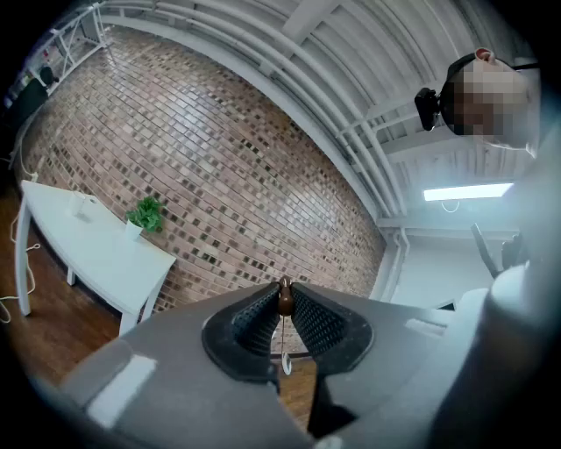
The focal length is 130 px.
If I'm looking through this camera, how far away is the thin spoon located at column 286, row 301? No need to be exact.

0.1 m.

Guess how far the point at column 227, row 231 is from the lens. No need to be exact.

0.9 m.

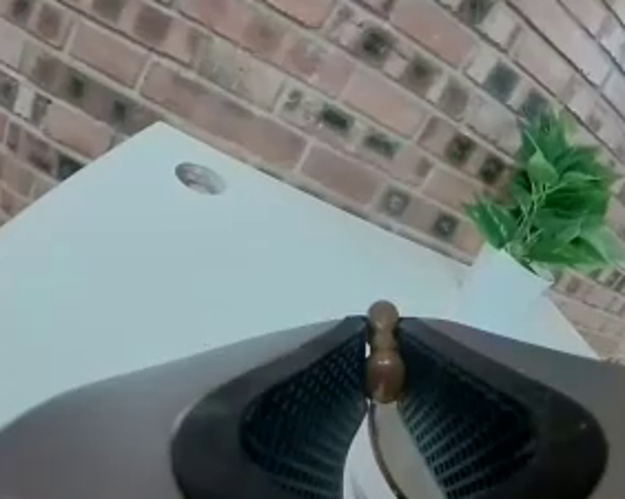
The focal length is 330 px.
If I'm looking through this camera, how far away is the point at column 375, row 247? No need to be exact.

0.5 m.

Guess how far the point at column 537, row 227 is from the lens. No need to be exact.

0.4 m.

